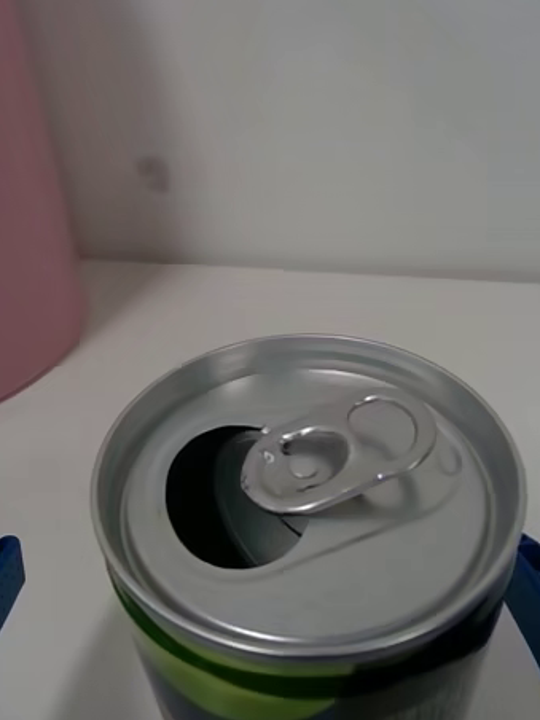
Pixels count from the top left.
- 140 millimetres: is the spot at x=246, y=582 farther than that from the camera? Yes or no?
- no
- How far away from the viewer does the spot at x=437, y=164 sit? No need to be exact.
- Around 290 millimetres.
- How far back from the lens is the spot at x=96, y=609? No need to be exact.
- Depth: 175 millimetres.
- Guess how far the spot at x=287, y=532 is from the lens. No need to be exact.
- The depth is 75 millimetres.
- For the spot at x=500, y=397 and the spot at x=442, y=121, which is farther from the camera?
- The spot at x=442, y=121 is more distant.
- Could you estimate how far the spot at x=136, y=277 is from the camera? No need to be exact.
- 335 millimetres from the camera.
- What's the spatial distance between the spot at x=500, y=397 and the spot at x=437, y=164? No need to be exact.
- ~116 millimetres
